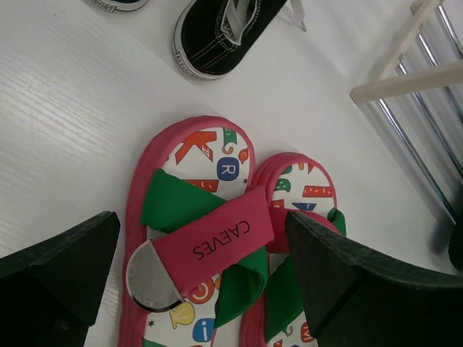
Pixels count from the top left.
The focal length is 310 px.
Query: If the black-white sneaker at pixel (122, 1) and the flip-flop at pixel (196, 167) swapped places, which way would the black-white sneaker have to move across the image, right or left?
Result: Right.
Query: Interpolating halfway from the flip-flop toward the black-white sneaker, is the new point to the right or left of where you started?
Result: Left.
